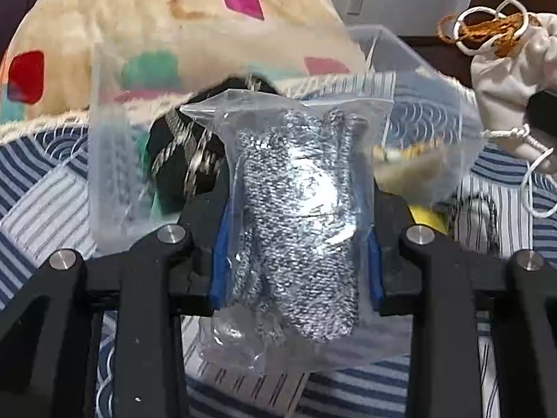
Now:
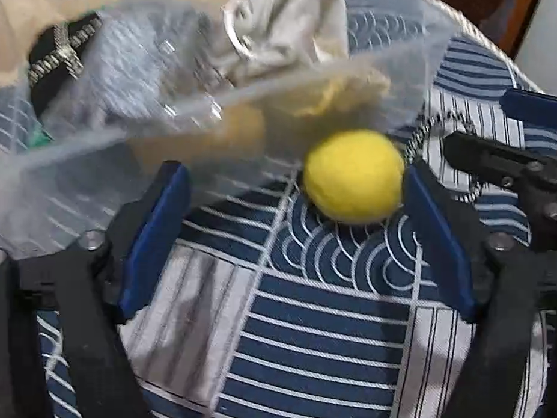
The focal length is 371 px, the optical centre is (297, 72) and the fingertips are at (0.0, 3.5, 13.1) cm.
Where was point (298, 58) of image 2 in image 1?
[380, 153]
